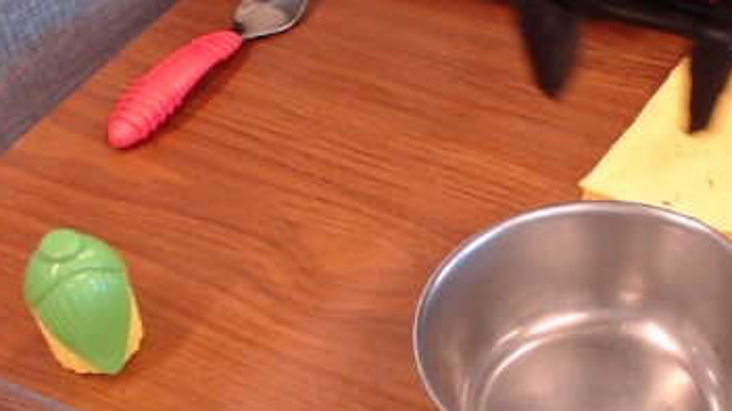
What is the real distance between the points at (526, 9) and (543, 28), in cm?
0.9
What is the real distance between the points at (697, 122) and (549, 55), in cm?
5.8
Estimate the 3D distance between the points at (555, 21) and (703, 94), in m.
0.058
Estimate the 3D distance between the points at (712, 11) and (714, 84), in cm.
2.4
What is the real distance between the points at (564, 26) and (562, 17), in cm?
0.6
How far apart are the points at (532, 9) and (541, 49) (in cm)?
1.8
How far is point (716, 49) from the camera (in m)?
0.417
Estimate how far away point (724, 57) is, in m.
0.418
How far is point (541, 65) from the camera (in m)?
0.458
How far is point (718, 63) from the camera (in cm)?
42.2
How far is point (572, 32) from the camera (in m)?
0.467
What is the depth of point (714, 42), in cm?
41.5
